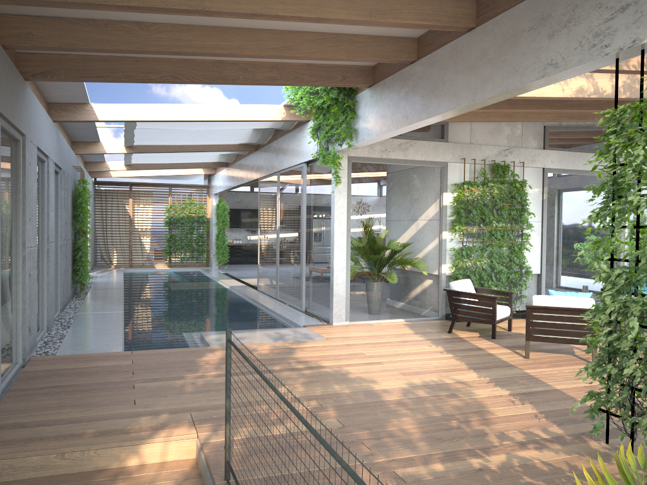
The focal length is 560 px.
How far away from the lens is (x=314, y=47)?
5.91m

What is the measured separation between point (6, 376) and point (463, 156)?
7.32 meters

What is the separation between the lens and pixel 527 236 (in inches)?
387

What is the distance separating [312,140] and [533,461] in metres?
7.05

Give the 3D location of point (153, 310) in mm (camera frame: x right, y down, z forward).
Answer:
(-3233, 1290, 10640)

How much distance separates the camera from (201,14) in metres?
4.51

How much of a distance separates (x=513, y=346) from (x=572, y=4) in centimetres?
453

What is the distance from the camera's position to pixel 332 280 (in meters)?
8.79

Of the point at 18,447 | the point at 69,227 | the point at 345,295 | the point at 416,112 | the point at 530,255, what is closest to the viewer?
the point at 18,447

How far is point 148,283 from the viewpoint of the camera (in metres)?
15.5

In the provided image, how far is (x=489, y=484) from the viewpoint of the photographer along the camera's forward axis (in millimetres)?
3342

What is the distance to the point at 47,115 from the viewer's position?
25.2ft

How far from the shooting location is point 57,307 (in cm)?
956

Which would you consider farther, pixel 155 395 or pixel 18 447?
pixel 155 395

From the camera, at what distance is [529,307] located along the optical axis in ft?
21.6

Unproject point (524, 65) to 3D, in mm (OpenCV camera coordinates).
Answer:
(1644, -1447, 4591)

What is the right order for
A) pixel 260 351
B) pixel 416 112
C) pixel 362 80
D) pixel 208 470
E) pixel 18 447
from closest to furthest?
pixel 208 470 < pixel 18 447 < pixel 416 112 < pixel 260 351 < pixel 362 80

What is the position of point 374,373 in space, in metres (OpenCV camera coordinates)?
(0.53, 1.37, 5.86)

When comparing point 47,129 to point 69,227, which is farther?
point 69,227

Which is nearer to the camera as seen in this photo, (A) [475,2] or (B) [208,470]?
(B) [208,470]

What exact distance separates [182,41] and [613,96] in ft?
18.9

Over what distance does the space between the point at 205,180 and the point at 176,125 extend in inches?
447

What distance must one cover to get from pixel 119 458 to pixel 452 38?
15.8ft
